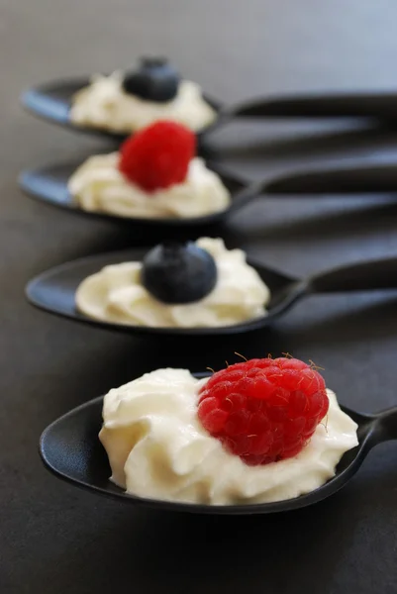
the red raspberry @ x=263, y=408 depth value - 19.2 centimeters
the spoon bowl @ x=75, y=272 to the red raspberry @ x=263, y=408 straight line - 6.4 centimeters
farther from camera (the black spoon @ x=276, y=106 vs the swirl of cream @ x=198, y=457) - the black spoon
3D dist the black spoon @ x=276, y=106 to pixel x=3, y=195 - 7.3 centimeters
lens-to-spoon bowl @ x=75, y=272 distance - 24.3 centimeters
distance the swirl of cream @ x=198, y=457 to the blue blueberry @ x=178, y=272 - 4.6 centimeters
farther one between pixel x=116, y=122 and the blue blueberry @ x=178, y=272 - pixel x=116, y=122
pixel x=3, y=195 distance from viewpoint - 28.9 centimeters
